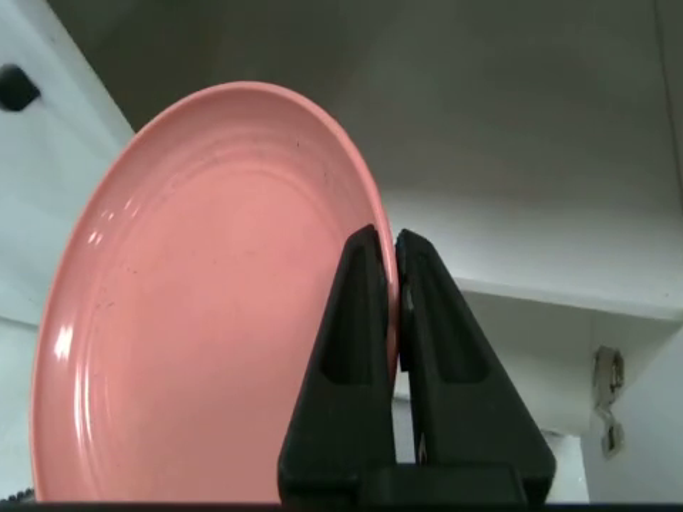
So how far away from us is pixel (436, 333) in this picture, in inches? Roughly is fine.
3 inches
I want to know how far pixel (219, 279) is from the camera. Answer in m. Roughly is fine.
0.17 metres
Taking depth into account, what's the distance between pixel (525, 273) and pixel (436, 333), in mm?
248 millimetres
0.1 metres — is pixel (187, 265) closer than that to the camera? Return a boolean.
False
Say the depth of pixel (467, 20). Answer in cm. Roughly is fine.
46 centimetres
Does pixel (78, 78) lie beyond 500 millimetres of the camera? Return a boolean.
False
